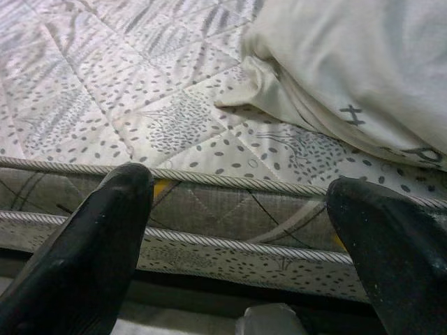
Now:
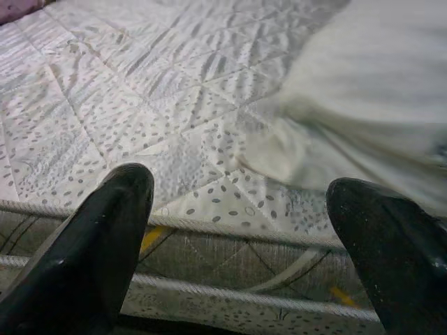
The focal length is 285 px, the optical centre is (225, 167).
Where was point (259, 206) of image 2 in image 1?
[262, 158]
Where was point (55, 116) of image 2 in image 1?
[55, 75]
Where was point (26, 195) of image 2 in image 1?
[31, 153]
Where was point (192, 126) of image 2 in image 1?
[194, 82]
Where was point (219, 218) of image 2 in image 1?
[222, 170]
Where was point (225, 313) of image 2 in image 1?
[230, 265]
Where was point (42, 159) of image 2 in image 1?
[44, 118]
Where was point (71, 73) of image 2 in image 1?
[68, 32]
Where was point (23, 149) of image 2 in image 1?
[25, 108]
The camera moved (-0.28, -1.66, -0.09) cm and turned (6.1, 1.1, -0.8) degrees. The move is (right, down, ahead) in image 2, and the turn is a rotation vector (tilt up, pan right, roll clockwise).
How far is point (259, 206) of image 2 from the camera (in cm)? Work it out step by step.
In image 1: (262, 158)
Lens distortion: small
Corrected for the turn = (262, 158) rotated by (-6.1, -1.1, 0.8) degrees = (256, 189)
Shift in y = 189 - 206 = -17 px
Pixels from centre = 189 - 167 = 22 px
Depth = (focal length * move down - pixels from centre * move ahead) / shift = (285 * (-1.66) - 22 * (-0.09)) / (-17) = (-473.1 - (-1.98)) / (-17) = -471.12 / (-17) = 27.7 cm
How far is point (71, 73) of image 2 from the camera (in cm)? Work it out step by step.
In image 1: (68, 32)
Lens distortion: small
Corrected for the turn = (68, 32) rotated by (-6.1, -1.1, 0.8) degrees = (69, 64)
Shift in y = 64 - 73 = -9 px, too small to triangulate
Depth ~ 53.2 cm
